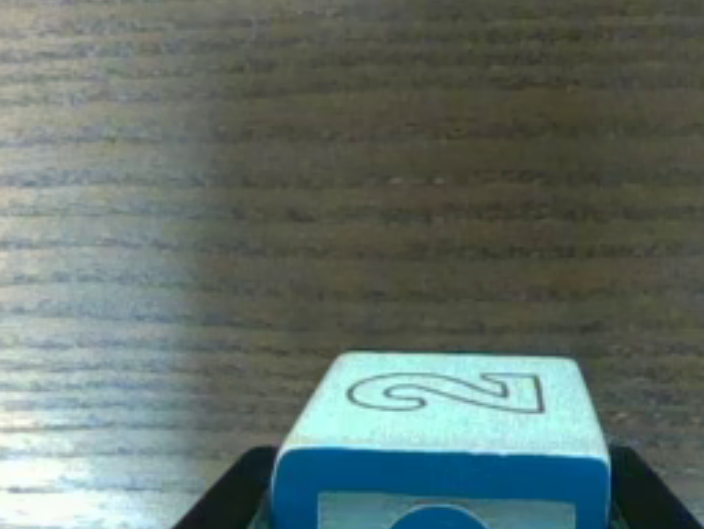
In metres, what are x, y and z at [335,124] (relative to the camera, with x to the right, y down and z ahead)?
(-0.002, -0.017, 0.109)

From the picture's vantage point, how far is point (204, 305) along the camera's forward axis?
0.115m

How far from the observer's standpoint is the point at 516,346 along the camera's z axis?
0.358 feet

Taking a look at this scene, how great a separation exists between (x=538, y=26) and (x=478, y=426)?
48mm

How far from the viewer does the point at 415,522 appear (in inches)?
3.17

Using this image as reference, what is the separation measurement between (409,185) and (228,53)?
0.028 m

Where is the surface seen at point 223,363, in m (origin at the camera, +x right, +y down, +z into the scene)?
(-0.016, 0.012, 0.116)

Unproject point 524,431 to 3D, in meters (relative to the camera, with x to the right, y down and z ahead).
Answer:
(0.016, 0.016, 0.084)

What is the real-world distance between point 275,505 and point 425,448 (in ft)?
0.047

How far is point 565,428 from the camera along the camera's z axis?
8.5cm

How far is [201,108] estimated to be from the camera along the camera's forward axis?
0.365 ft

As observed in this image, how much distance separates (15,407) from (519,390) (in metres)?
0.067

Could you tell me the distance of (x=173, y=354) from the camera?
0.385 feet

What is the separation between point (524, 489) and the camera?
0.260ft

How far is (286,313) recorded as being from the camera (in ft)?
0.373

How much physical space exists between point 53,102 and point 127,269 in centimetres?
2.3

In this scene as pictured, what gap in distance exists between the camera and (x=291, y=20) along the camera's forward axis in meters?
0.107
